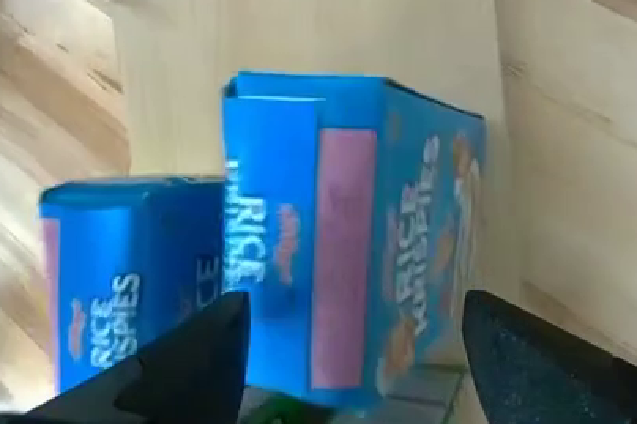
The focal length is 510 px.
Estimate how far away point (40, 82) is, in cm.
36.3
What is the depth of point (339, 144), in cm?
10.7
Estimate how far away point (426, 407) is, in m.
0.19
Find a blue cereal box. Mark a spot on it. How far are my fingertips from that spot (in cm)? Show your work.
Where the fingertips would meet: pixel (364, 315), depth ≈ 11.0 cm
Blue cereal box: pixel (353, 153), depth ≈ 10.7 cm
Forward = object depth − fingertip depth = 10.7 − 11.0 = -0.3 cm
Right of the fingertips ≈ -0.2 cm
Down from the fingertips ≈ -3.4 cm
Total distance = √(forward² + right² + down²) = √((-0.3)² + (-0.2)² + (-3.4)²) = 3.4 cm
